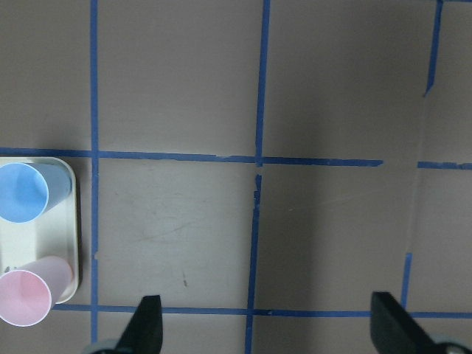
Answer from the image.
Still short of the cup at (32, 287) after the jaws advance 10 centimetres straight ahead? -> yes
Does the cup at (32, 287) lie left or right of the jaws? -> left
